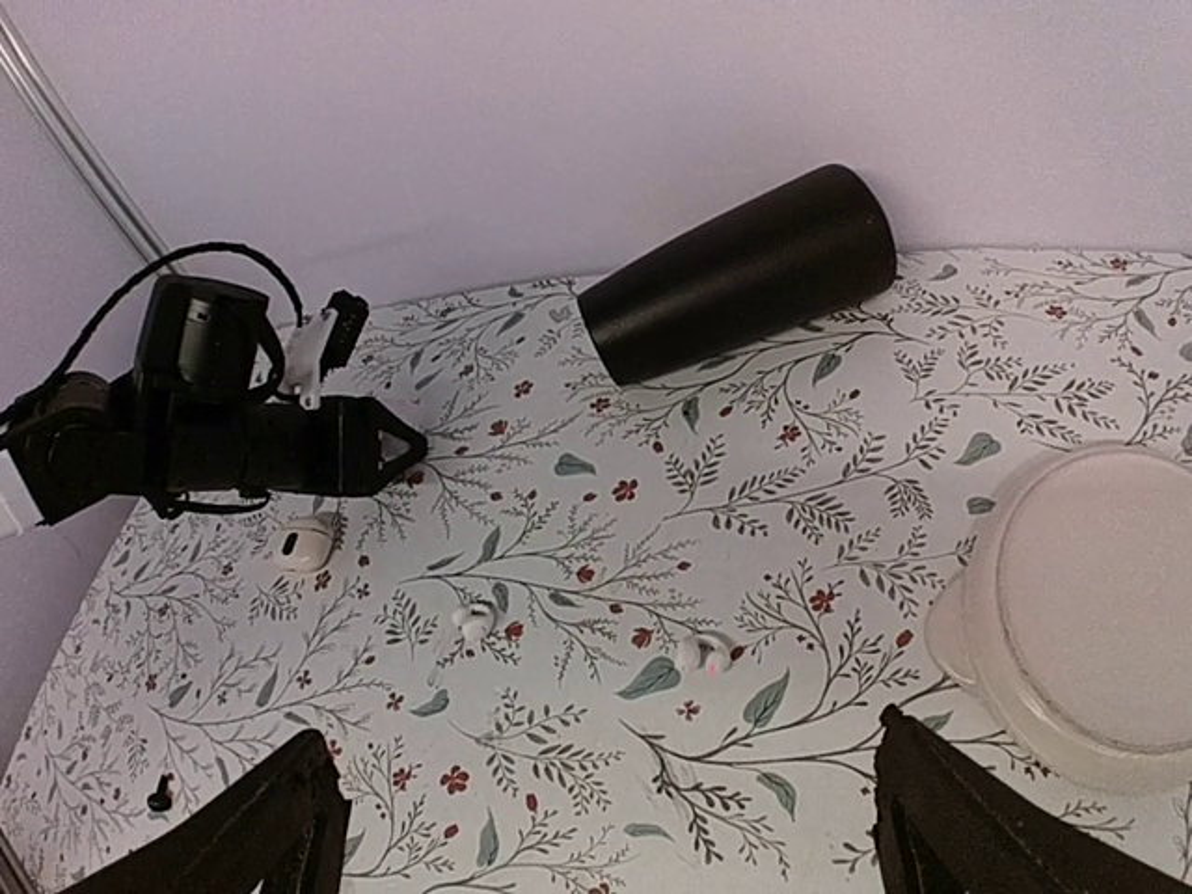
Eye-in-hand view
Input: Confirm or deny: the black cylinder at pixel (801, 252) is wider than 0.14 meters. (yes/no)
Output: no
